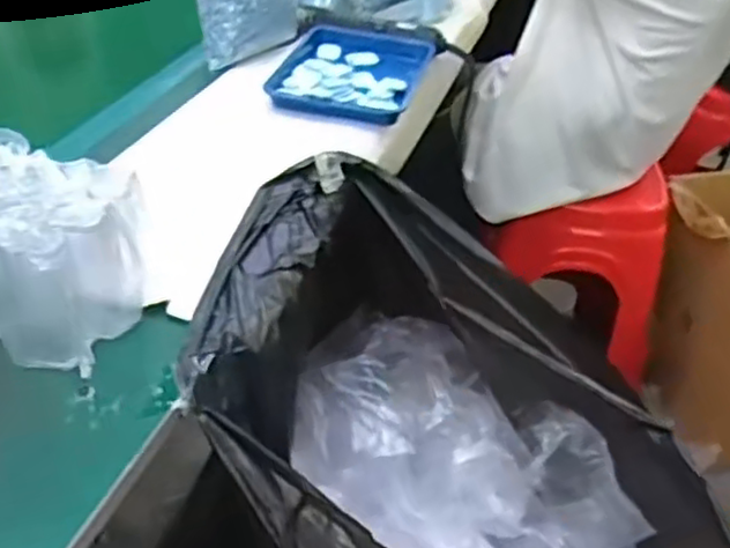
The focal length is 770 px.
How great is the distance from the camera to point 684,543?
2.273 feet

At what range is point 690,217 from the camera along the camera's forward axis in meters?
1.379

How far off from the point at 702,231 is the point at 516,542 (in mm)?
835

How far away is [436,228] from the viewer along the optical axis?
78.5cm

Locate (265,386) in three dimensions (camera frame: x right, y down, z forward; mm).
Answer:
(-78, 88, 599)

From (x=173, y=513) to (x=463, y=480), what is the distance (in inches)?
19.16

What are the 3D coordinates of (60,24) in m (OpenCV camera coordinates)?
(-0.928, -0.759, 2.339)

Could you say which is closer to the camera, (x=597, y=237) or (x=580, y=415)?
(x=580, y=415)

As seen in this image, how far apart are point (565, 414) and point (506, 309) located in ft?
0.398

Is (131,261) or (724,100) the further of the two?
(724,100)

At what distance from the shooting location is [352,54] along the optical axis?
1.026m

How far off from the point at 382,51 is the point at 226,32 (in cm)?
20.8

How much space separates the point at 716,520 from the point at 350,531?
322 mm

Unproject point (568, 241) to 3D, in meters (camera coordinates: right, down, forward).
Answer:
(0.354, -0.057, 1.332)

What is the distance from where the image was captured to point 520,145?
1.197 meters

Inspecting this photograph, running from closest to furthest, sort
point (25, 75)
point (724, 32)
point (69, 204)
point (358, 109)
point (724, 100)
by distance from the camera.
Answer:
point (69, 204) → point (358, 109) → point (724, 32) → point (724, 100) → point (25, 75)

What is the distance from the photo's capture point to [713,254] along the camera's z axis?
4.399 ft

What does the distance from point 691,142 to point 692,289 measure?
0.495m

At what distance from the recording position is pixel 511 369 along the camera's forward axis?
2.615 feet

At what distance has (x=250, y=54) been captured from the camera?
96.9cm

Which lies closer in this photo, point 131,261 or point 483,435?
point 131,261

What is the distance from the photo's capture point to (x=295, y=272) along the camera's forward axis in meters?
0.660

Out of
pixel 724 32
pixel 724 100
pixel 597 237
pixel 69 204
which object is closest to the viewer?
pixel 69 204
